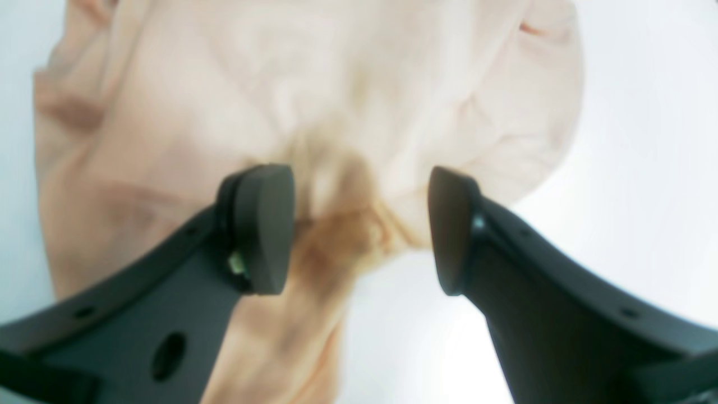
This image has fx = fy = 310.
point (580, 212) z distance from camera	20.6 cm
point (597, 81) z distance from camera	22.6 cm
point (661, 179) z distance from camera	21.4 cm
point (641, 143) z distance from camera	21.9 cm
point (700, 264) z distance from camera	20.4 cm
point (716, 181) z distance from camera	21.6 cm
